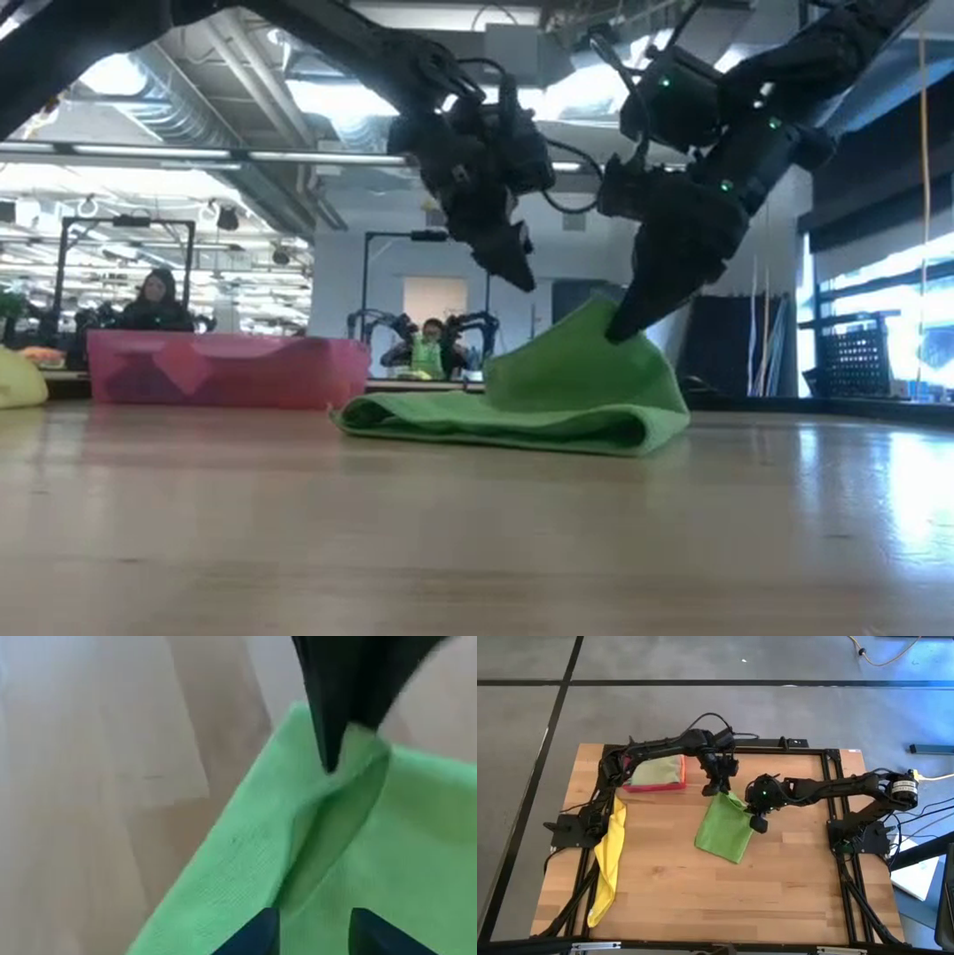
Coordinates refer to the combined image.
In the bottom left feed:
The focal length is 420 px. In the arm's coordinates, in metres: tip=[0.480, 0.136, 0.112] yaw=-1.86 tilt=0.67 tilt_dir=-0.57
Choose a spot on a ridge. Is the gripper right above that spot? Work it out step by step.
Ridge: at (346, 773)
Going straight down, the gripper lands at: (253, 952)
Offset right in the picture ≈ 0.031 m
Offset up in the picture ≈ 0.073 m
Picture right, in the arm's axes = (cos(yaw), sin(yaw)) = (cos(-1.86), sin(-1.86)) = (-0.285, -0.958)
Picture up, in the arm's axes = (-sin(yaw), cos(yaw)) = (0.958, -0.285)
Move = offset right × picture right + offset up × picture up = 0.031 × (-0.285, -0.958) + 0.073 × (0.958, -0.285) = (0.061, -0.051) m
New position = tip + move = (0.480, 0.136) + (0.061, -0.051) = (0.541, 0.085) m
Distance to move = √(0.061² + (-0.051)²) = 0.080 m
Lined up (within 0.02 m)? 0.080 ≥ 0.02, so no
